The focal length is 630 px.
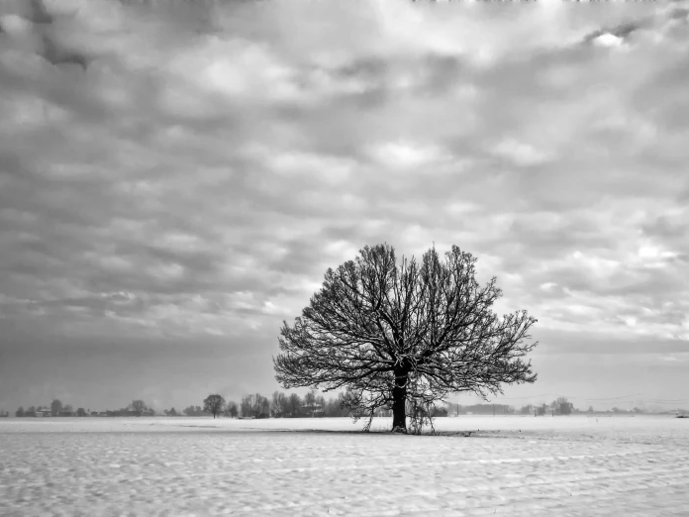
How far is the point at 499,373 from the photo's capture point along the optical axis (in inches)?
1481

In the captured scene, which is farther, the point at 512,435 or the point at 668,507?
the point at 512,435

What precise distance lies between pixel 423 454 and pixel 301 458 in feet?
14.7

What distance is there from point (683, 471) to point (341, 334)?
2395 centimetres

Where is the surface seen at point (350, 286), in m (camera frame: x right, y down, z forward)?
(0.41, 1.82, 39.73)

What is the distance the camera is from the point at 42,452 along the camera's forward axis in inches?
968

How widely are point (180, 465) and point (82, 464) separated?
11.2 feet

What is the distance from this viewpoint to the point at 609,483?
14968 millimetres

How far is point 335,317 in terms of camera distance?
3937 cm

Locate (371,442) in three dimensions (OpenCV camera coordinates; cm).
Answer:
(129, 873, 2977)

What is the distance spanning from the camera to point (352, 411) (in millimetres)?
40256

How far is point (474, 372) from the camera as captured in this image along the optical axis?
37.5m

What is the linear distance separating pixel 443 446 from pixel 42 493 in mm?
18234

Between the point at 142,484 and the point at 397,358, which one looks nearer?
the point at 142,484

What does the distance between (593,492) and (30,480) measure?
1285 cm

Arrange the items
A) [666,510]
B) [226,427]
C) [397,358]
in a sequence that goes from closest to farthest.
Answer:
[666,510] → [397,358] → [226,427]

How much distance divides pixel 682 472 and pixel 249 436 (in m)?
25.9

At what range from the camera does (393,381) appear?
3908 cm

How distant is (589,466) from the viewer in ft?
61.3

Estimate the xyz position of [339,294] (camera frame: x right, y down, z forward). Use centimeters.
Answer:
(-34, 232, 3969)

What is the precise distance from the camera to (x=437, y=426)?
213 ft

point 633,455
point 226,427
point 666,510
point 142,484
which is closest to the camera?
point 666,510

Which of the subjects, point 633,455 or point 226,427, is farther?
point 226,427
